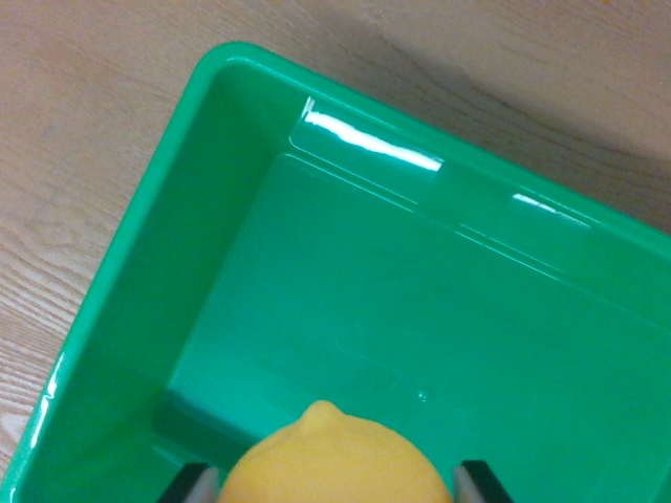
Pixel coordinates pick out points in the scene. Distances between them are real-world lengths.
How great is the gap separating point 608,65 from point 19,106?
0.427 m

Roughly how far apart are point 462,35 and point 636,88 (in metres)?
0.126

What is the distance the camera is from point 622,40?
0.448 meters

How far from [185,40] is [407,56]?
163 millimetres

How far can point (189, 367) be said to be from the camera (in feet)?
1.532

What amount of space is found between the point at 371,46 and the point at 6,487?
0.361 m

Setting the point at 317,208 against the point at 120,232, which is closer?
the point at 120,232

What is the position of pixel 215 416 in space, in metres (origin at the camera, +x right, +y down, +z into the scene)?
(-0.090, 0.114, 0.465)

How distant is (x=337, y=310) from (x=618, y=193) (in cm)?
21.3

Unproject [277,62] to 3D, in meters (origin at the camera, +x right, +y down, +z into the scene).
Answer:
(-0.033, -0.102, 0.334)

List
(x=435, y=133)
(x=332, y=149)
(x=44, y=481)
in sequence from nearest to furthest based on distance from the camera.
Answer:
(x=435, y=133) → (x=44, y=481) → (x=332, y=149)

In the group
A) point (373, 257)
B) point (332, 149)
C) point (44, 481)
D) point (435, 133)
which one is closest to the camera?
point (435, 133)

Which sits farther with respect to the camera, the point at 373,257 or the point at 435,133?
the point at 373,257

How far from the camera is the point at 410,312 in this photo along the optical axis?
45.4 cm

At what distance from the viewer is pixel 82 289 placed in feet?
1.588

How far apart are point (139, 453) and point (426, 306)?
0.742ft

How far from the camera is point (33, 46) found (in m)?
0.480

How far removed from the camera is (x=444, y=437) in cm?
45.2

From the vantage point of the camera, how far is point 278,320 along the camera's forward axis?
0.462 metres

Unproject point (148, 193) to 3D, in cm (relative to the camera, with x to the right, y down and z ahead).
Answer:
(-10.2, -3.5, 34.1)

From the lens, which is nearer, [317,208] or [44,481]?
[44,481]

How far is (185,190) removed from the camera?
0.365 meters

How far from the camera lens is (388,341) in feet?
1.495
